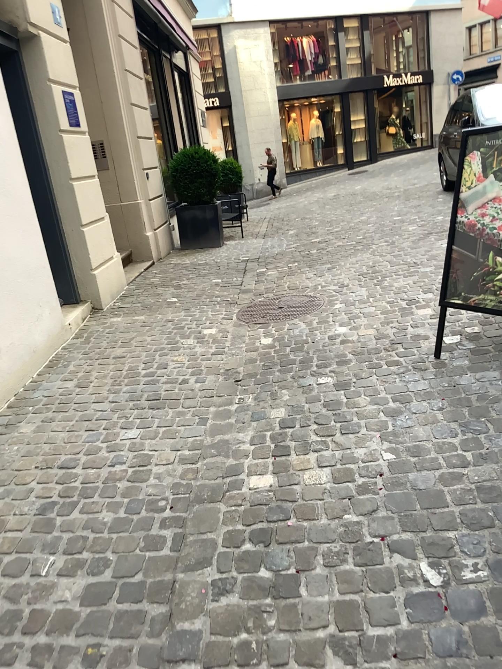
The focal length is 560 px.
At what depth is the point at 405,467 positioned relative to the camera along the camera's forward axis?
2113mm

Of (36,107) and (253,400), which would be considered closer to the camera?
(253,400)

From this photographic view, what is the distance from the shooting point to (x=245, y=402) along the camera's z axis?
286cm

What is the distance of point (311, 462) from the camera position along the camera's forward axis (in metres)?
2.27

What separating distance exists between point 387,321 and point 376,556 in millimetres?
1992

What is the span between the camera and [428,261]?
467cm

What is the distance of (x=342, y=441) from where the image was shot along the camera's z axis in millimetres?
2355

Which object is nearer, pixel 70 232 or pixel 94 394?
pixel 94 394

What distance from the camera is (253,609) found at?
169cm

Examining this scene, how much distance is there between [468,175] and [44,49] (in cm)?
337

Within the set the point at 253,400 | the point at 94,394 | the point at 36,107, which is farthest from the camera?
the point at 36,107

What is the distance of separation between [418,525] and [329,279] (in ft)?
10.00

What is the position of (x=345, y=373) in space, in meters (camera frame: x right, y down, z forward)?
(0.51, 0.25, 2.95)

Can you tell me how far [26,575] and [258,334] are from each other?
2.19 m

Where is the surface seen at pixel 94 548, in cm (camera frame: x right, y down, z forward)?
(-56, 80, 200)

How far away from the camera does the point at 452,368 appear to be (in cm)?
276

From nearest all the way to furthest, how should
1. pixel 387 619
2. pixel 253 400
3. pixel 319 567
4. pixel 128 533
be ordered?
pixel 387 619, pixel 319 567, pixel 128 533, pixel 253 400

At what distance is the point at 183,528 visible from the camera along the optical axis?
6.72 ft

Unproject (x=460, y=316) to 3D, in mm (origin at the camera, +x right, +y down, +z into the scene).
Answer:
(1275, -66, 3369)

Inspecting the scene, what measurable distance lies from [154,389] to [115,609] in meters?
1.50

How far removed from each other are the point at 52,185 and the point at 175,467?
2913 mm

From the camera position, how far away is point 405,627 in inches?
60.8

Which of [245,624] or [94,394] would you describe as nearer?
[245,624]
